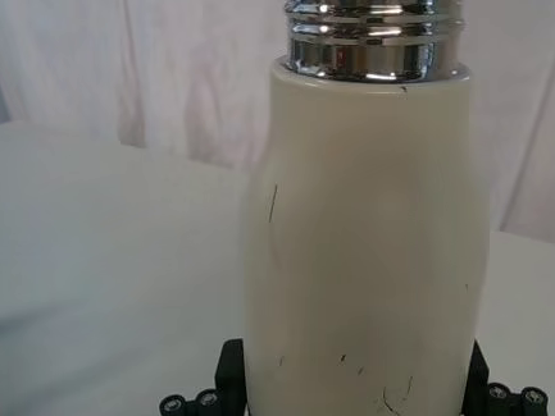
1. How far away from the viewer does the surface at (336, 338) sit?
About 124 mm
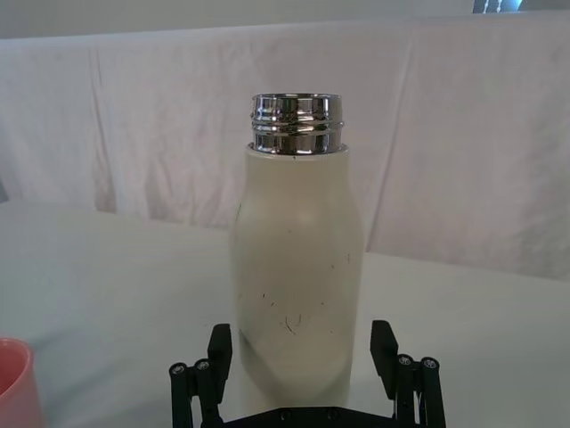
2. How far away from the viewer does the surface at (400, 135) sit?
About 487 mm
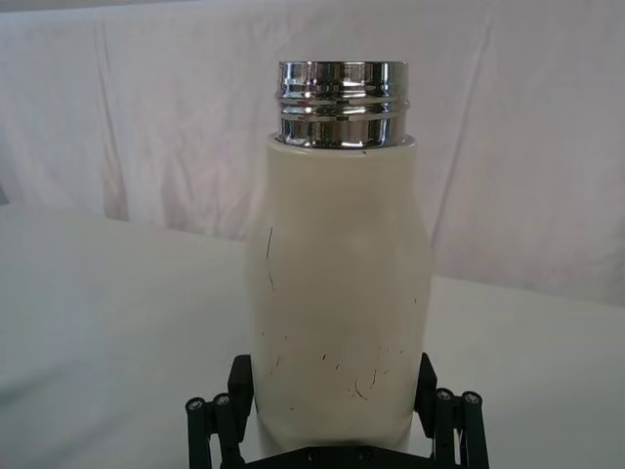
3. How far away from the viewer does the surface at (135, 427) sit?
About 260 mm
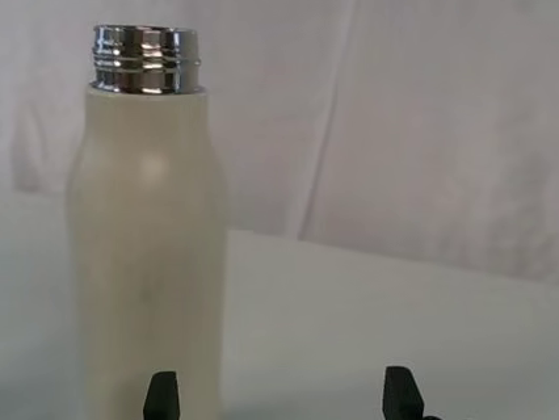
4. How far away from the viewer does the surface at (156, 307) sit?
About 197 mm
